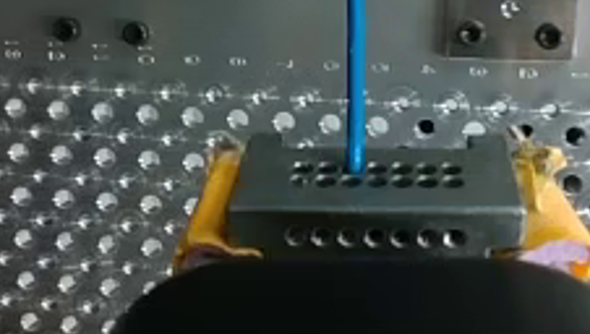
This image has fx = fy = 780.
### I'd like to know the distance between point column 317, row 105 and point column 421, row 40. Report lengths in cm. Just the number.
5.2

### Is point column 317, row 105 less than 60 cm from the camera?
yes

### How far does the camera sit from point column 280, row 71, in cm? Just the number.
33.2

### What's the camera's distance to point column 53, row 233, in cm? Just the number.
37.3

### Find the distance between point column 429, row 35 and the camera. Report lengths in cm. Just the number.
31.4

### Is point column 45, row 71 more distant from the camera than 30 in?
no

